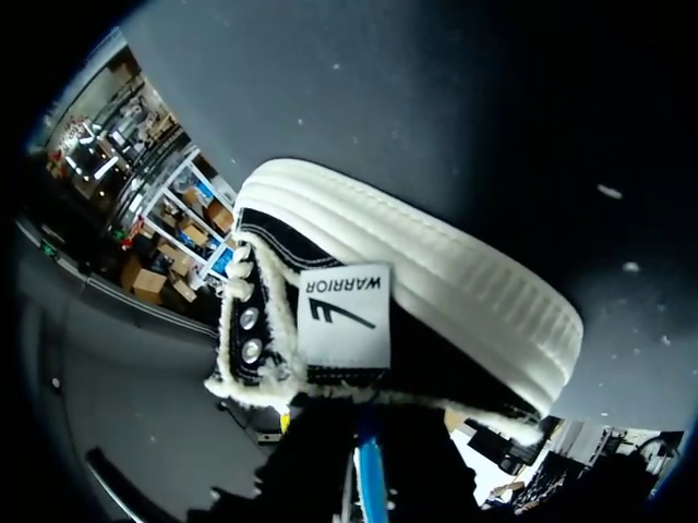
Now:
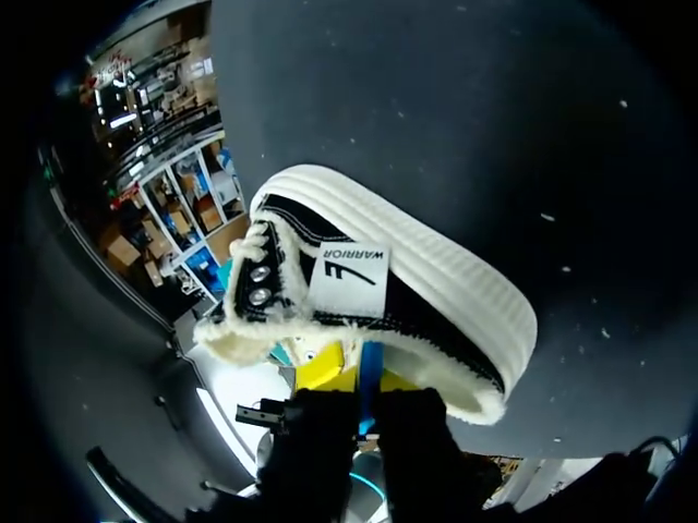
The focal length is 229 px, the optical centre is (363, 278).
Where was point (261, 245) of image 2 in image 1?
[246, 277]
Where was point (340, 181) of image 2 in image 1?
[313, 176]
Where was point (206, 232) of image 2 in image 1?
[224, 234]
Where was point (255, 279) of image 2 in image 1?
[245, 327]
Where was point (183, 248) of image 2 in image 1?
[206, 257]
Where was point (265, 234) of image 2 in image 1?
[249, 260]
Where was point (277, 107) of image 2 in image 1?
[220, 110]
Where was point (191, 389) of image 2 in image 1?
hidden
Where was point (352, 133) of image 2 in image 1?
[302, 112]
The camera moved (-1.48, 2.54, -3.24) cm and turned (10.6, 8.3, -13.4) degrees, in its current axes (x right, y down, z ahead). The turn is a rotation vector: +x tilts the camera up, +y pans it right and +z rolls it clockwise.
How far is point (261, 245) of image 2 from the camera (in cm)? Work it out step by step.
Match in image 1: (246, 277)
Lens distortion: too large to triangulate
Depth by eye ≈ 13.6 cm
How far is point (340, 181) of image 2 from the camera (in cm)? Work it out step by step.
Match in image 1: (313, 176)
Lens distortion: too large to triangulate
Depth by eye ≈ 14.0 cm
